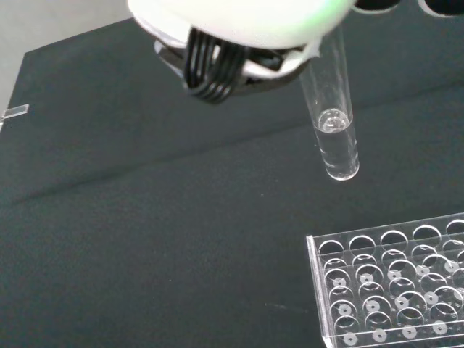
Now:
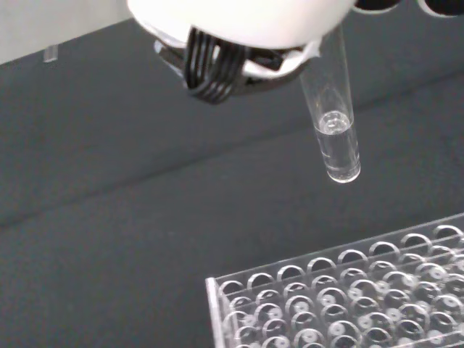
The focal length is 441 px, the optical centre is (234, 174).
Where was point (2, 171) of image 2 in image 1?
[103, 127]
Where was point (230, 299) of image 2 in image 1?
[325, 259]
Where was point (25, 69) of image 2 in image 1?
[123, 33]
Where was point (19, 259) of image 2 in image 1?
[121, 208]
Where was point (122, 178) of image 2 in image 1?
[215, 140]
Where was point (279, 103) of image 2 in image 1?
[377, 72]
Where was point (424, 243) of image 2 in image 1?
out of view
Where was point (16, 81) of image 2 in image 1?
[114, 44]
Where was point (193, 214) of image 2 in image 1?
[285, 177]
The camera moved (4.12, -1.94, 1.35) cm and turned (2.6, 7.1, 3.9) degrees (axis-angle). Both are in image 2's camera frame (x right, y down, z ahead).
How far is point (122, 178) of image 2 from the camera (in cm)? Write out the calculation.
In image 1: (215, 140)
Lens distortion: small
Corrected for the turn = (215, 140) rotated by (-2.6, -7.1, -3.9) degrees = (158, 163)
Disparity in x = 158 - 122 = 36 px
Pixels from centre = 158 - 234 = -76 px
Depth = (focal length * move right - pixels from centre * move ahead) / disparity = (441 * 4.12 - (-76) * 1.35) / 36 = (1816.92 - (-102.6)) / 36 = 1919.52 / 36 = 53.3 cm
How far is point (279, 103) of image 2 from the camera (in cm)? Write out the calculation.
In image 1: (377, 72)
Lens distortion: small
Corrected for the turn = (377, 72) rotated by (-2.6, -7.1, -3.9) degrees = (311, 88)
Disparity in x = 311 - 279 = 32 px
Pixels from centre = 311 - 234 = 77 px
Depth = (focal length * move right - pixels from centre * move ahead) / disparity = (441 * 4.12 - 77 * 1.35) / 32 = (1816.92 - 103.95) / 32 = 1712.97 / 32 = 53.5 cm
